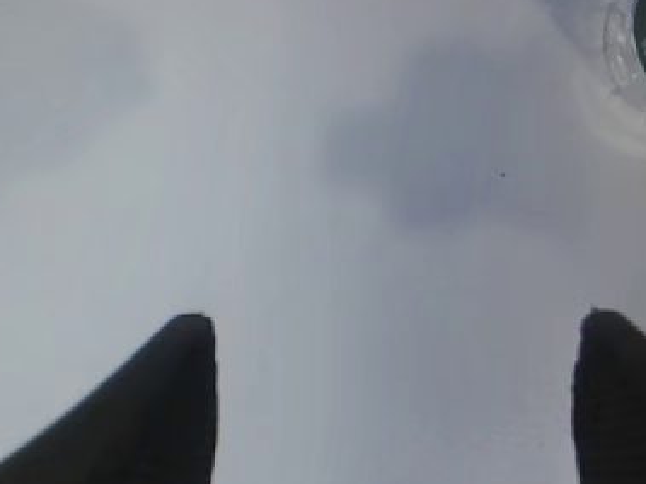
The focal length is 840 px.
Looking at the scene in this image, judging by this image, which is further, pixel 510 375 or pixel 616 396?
pixel 510 375

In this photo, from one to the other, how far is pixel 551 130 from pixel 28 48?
0.17 meters

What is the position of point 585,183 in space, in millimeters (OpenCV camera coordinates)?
(92, -20, 287)

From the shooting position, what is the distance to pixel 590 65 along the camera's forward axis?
0.29 metres

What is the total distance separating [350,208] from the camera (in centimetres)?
27.6

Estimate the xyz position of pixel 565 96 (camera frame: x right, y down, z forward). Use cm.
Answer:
(8.5, -5.1, 28.5)

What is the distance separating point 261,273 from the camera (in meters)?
0.27

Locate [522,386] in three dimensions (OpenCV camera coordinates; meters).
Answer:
(0.068, 0.049, 0.287)

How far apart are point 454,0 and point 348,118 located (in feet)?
0.18

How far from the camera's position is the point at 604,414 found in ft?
0.35

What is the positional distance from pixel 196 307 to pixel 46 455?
185mm

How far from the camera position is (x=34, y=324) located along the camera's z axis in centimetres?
26.5

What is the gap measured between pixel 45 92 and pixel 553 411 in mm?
195

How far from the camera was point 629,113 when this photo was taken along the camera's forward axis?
28.8 cm

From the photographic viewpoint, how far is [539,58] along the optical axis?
0.28 m

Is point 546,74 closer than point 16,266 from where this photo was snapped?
No

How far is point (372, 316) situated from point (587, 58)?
11.7 centimetres

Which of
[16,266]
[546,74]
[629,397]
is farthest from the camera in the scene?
[546,74]

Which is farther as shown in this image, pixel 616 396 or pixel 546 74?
pixel 546 74

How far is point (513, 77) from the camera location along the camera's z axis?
0.28 meters

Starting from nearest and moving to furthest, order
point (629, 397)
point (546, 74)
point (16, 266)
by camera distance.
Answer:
1. point (629, 397)
2. point (16, 266)
3. point (546, 74)

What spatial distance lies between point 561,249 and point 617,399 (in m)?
0.19

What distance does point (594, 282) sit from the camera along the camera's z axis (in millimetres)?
289
